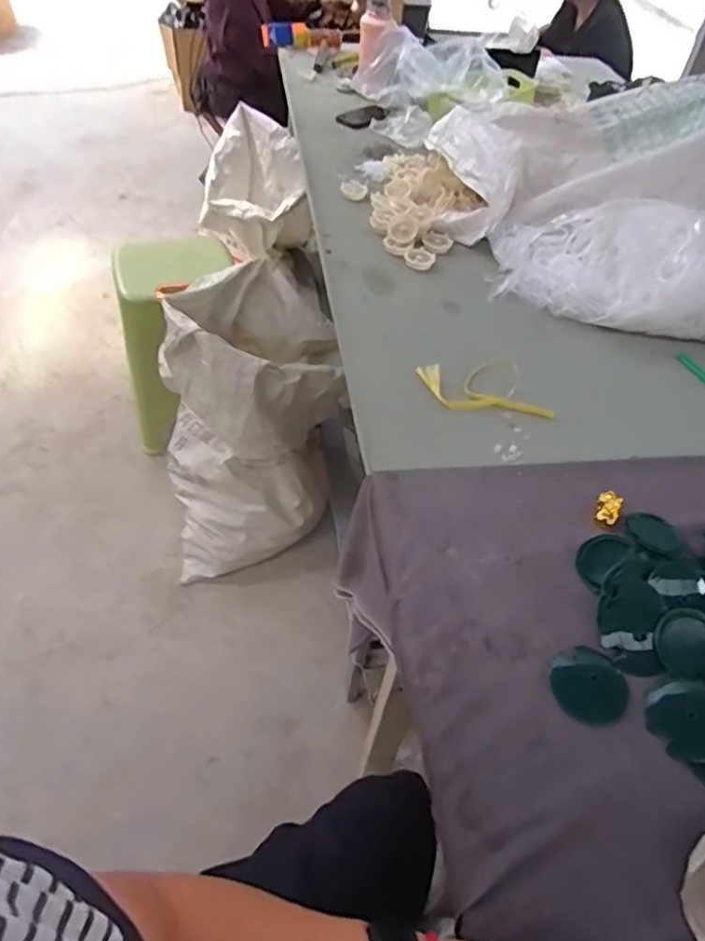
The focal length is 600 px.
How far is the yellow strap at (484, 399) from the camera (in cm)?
81.8
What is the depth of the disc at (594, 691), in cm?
59.3
